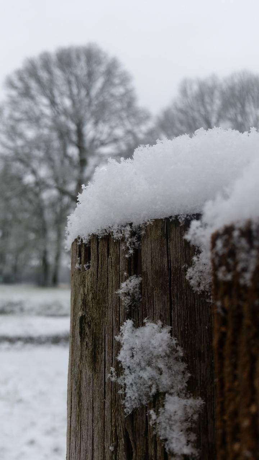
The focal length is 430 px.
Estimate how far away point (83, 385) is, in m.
0.33
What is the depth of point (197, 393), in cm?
26.2
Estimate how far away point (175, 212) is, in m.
0.27
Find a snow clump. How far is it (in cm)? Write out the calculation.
Position in the image: (130, 291)
Edges: (126, 310), (134, 274)
Apparent span = √((134 − 126)² + (310 − 274)²) = 37 px
True span ≈ 2.5 cm
Depth = focal length × true span ÷ apparent span = 430 × 2.5 ÷ 37 = 29.1 cm
